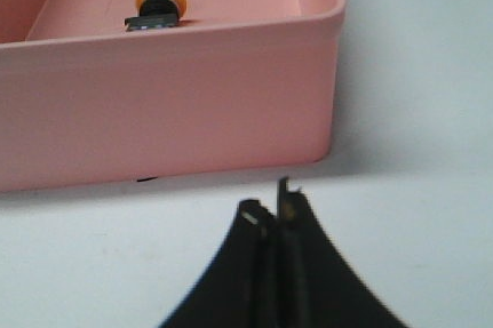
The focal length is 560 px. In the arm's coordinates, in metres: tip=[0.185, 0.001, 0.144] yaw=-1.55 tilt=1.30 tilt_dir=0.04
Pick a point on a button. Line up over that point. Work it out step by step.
Button: at (158, 8)
Where the gripper would land: below the picture
Gap right in the picture ≈ -0.088 m
Gap up in the picture ≈ 0.287 m
Picture right, in the arm's axes = (cos(yaw), sin(yaw)) = (cos(-1.55), sin(-1.55)) = (0.021, -1.000)
Picture up, in the arm's axes = (-sin(yaw), cos(yaw)) = (1.000, 0.021)
Move = gap right × picture right + gap up × picture up = -0.088 × (0.021, -1.000) + 0.287 × (1.000, 0.021) = (0.285, 0.094) m
Goal = tip + move = (0.185, 0.001) + (0.285, 0.094) = (0.470, 0.095) m
Distance to move = √(0.285² + 0.094²) = 0.300 m
Lined up already (within 0.02 m)? 0.300 ≥ 0.02, so no
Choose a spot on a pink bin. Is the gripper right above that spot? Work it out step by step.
Pink bin: at (130, 100)
Where the gripper would land: below the picture
Gap right in the picture ≈ -0.075 m
Gap up in the picture ≈ 0.145 m
Picture right, in the arm's axes = (cos(yaw), sin(yaw)) = (cos(-1.55), sin(-1.55)) = (0.021, -1.000)
Picture up, in the arm's axes = (-sin(yaw), cos(yaw)) = (1.000, 0.021)
Move = gap right × picture right + gap up × picture up = -0.075 × (0.021, -1.000) + 0.145 × (1.000, 0.021) = (0.143, 0.078) m
Goal = tip + move = (0.185, 0.001) + (0.143, 0.078) = (0.328, 0.079) m
Distance to move = √(0.143² + 0.078²) = 0.163 m
Lined up (within 0.02 m)? 0.163 ≥ 0.02, so no
